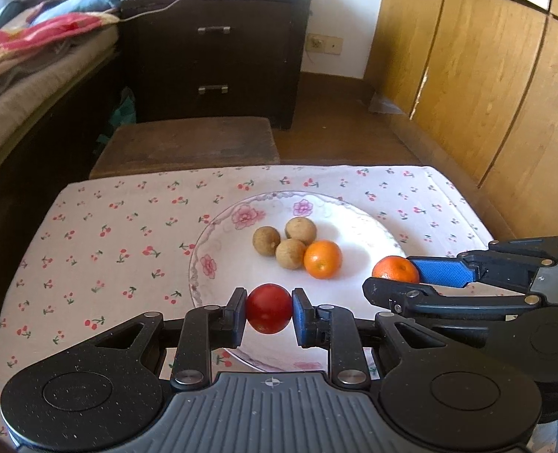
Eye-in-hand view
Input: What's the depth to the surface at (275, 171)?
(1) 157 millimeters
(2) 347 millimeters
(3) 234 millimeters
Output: 2
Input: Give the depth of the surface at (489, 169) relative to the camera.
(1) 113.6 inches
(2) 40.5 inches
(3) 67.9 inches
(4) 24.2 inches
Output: 4
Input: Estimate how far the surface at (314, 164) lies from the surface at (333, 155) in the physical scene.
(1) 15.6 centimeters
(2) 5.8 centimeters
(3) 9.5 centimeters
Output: 3
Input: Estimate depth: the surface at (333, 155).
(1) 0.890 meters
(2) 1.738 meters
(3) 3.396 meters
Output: 1
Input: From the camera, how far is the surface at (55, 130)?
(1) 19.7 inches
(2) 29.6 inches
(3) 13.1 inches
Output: 3
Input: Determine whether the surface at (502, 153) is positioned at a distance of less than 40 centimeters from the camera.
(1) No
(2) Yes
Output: 1
